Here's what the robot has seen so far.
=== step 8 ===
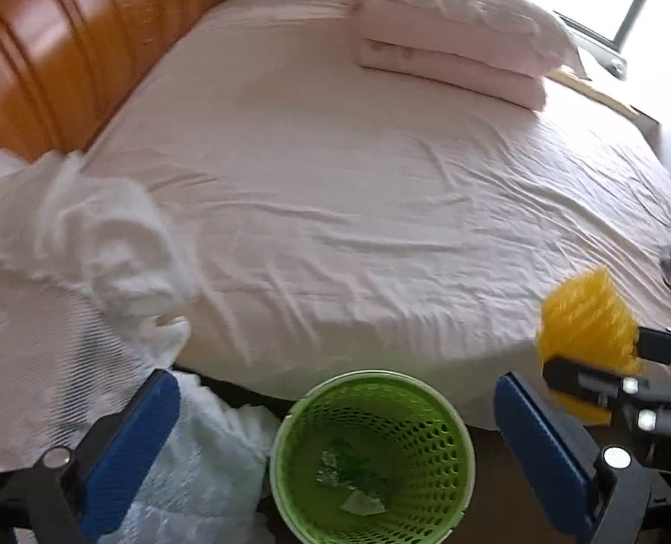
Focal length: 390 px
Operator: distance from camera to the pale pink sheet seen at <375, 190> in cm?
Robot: 74.2 cm
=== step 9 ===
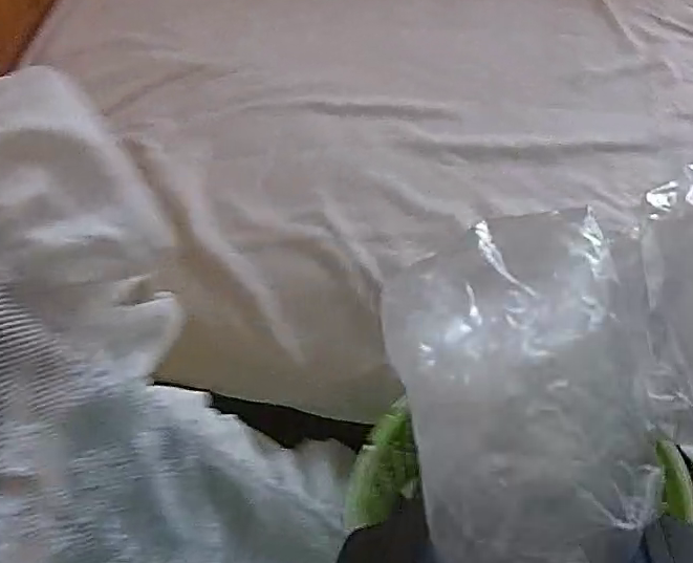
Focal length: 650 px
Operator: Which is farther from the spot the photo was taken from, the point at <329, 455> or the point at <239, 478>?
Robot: the point at <329, 455>
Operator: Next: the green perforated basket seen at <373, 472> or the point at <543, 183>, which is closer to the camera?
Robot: the green perforated basket seen at <373, 472>
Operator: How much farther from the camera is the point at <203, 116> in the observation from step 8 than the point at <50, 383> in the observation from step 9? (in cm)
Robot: 54.5 cm
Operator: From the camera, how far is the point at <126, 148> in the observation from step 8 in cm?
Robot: 70.8 cm
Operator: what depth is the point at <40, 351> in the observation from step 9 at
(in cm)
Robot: 24.9 cm
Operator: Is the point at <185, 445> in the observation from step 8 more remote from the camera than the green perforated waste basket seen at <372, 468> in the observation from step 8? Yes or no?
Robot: no
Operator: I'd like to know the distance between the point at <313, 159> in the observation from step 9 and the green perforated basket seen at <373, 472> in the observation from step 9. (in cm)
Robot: 31.1 cm
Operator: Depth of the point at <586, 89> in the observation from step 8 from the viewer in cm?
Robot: 133.0 cm
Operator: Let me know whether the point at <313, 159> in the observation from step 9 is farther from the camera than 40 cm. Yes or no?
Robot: yes
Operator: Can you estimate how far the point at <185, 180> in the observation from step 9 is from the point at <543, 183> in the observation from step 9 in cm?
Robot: 35.4 cm
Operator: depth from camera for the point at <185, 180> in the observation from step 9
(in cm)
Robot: 63.3 cm
